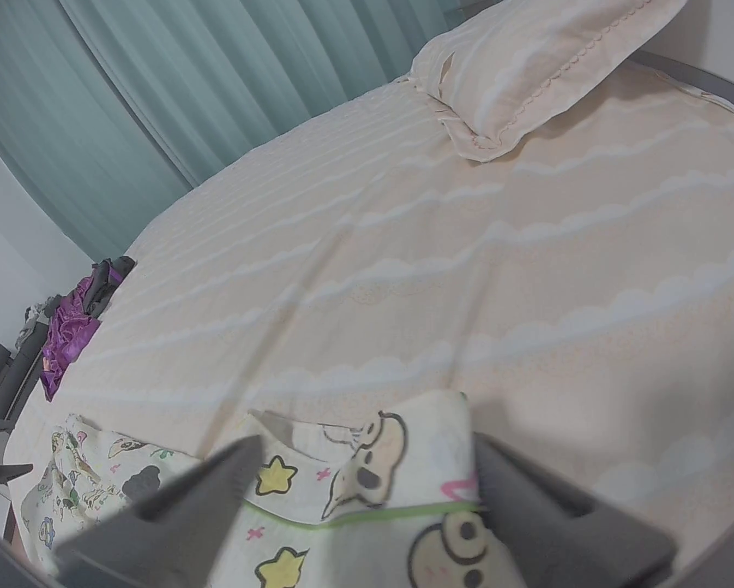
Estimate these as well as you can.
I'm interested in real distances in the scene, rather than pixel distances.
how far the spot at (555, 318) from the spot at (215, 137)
about 169.1 cm
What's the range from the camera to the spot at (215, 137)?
about 127.7 cm
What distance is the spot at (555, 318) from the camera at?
about 13.0 cm
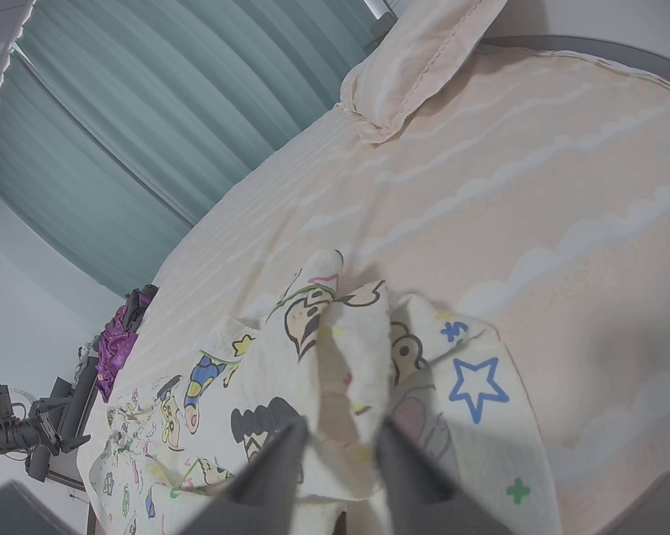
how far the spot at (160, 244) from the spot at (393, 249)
about 215.7 cm
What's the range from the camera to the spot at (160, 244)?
about 170.5 cm
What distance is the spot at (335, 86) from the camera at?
about 118.9 cm
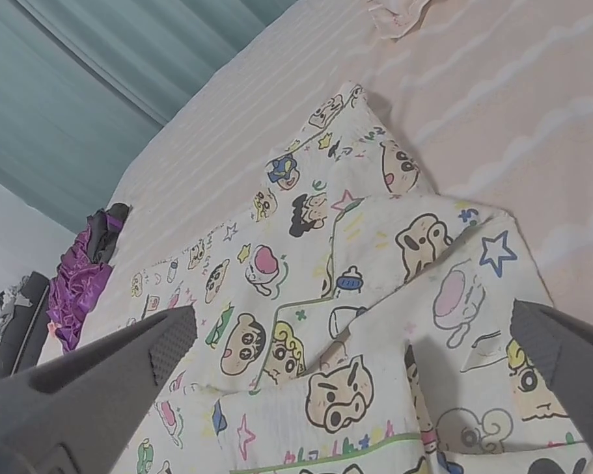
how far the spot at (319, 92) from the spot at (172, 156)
about 69.1 cm
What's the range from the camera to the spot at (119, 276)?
about 76.2 cm
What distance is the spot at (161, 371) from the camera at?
about 9.0 cm
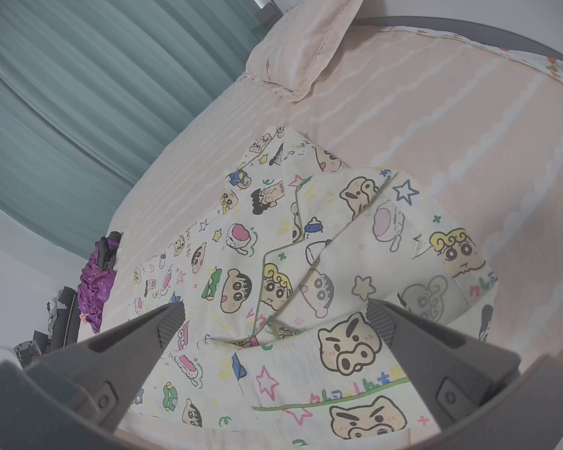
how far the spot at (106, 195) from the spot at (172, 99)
about 112.3 cm
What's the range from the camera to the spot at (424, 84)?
about 21.4 cm
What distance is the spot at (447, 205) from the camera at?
about 14.8 cm
